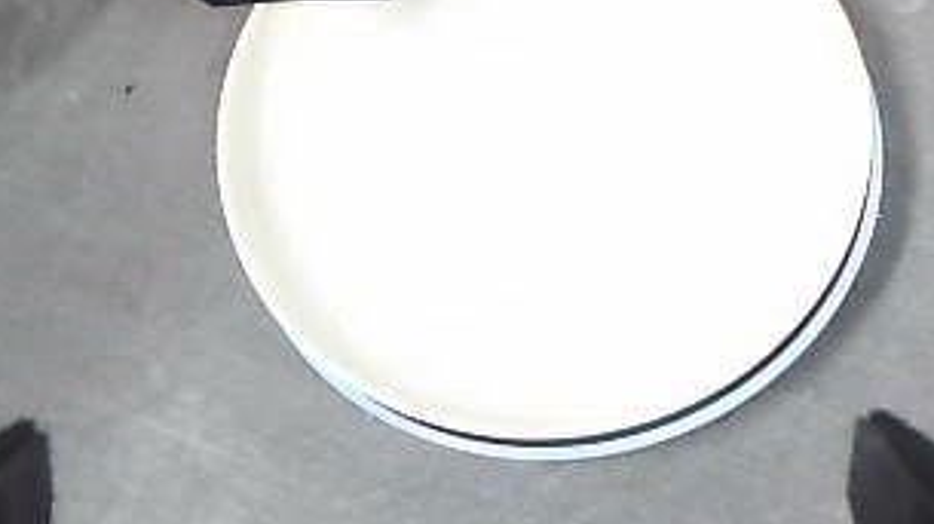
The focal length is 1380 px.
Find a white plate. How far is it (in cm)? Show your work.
Location: (552, 197)
Edge pixels: (218, 148), (877, 148)
Apparent span = 877 - 218 = 659 px
Physical span: about 21.0 cm
Distance from the camera = focal length * physical span / apparent span = 1380 * 21.0 / 659 = 44.0 cm
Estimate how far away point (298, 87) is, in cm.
47.9
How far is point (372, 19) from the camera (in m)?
0.485
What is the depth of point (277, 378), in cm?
43.7
